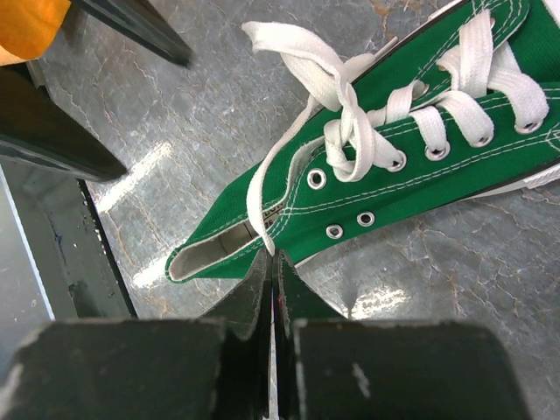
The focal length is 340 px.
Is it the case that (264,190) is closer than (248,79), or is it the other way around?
(264,190)

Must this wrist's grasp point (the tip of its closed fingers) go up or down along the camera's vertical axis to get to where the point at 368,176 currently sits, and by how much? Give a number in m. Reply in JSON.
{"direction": "up", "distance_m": 0.035}

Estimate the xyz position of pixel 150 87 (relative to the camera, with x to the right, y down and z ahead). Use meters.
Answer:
(-0.108, -0.104, 0.287)

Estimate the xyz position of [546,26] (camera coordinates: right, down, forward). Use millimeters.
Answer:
(101, -70, 129)

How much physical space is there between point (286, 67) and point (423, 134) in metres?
0.123

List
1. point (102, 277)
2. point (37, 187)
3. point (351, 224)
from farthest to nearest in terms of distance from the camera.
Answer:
point (37, 187) → point (102, 277) → point (351, 224)

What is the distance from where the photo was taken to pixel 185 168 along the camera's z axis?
0.274 m

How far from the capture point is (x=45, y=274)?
374mm

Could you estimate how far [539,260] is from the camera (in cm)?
16.8

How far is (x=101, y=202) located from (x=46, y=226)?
9.6 cm

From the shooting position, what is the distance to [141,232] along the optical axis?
30.3cm

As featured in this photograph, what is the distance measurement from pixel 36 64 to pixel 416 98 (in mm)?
406

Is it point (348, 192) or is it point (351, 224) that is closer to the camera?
point (348, 192)

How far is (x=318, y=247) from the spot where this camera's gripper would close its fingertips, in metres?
0.044

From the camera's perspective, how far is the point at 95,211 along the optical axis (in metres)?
0.333

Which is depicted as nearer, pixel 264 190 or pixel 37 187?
pixel 264 190

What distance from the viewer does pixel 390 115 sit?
13.8cm

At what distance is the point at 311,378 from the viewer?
31 mm

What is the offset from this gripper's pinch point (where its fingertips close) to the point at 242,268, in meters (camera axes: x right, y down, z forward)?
(-0.018, 0.011, 0.039)

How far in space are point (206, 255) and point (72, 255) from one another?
0.242 m

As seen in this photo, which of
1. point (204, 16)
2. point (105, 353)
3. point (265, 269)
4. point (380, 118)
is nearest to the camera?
point (105, 353)

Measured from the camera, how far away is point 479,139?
13.3 centimetres

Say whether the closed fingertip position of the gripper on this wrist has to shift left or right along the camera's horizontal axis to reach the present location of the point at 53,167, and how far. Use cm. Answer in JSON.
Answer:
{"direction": "left", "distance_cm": 7.2}

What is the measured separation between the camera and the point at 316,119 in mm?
183

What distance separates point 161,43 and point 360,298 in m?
0.176

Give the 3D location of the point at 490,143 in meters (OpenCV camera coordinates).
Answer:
(0.086, -0.027, 0.137)

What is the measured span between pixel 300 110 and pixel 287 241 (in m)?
0.096
